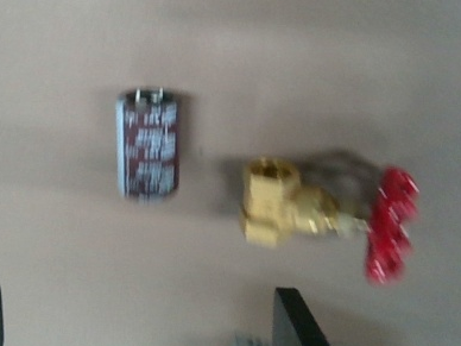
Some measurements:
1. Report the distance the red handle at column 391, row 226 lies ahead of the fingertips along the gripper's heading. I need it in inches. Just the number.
0.8
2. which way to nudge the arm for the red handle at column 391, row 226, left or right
right
